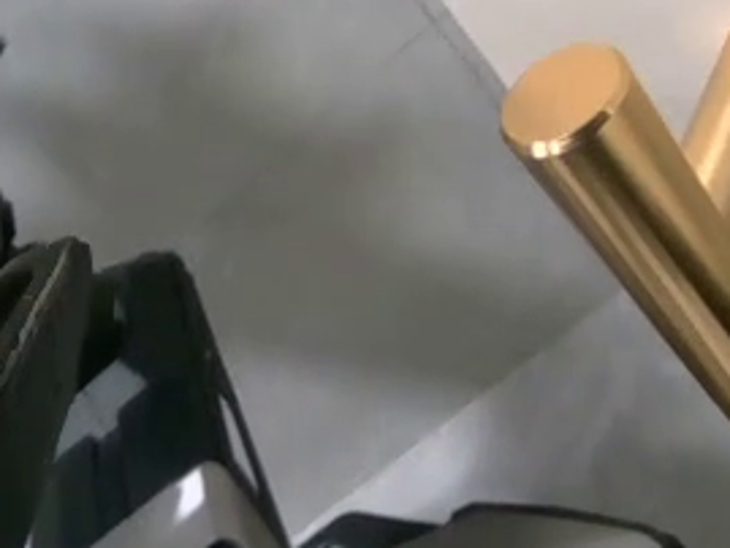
- How far off is pixel (679, 519) from whoever took this picture? Measure in centimetres. Return JSON.
- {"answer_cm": 76}
- How far into the scene is pixel (405, 174), counting from the camera? Measure in centimetres. Return JSON.
- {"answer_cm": 76}
- Estimate depth: pixel (139, 172). Measure in centimetres. Return JSON.
- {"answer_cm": 71}
- What distance separates pixel (275, 185) from the camera? Measure in centimetres. Return JSON.
- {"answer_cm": 74}
- Camera-to-pixel (109, 66) range? Measure in centimetres. Return JSON.
- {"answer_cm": 64}
- Between pixel (459, 61) and pixel (275, 185), how far is it? Measure in centimetres. Return JSON.
- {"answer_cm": 18}
- Depth-wise, which is further back, pixel (305, 362) or pixel (459, 61)? Return JSON.
- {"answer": "pixel (305, 362)"}
- How far does pixel (305, 362) sit from pixel (679, 519)? Measure in centimetres. Return JSON.
- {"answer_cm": 37}
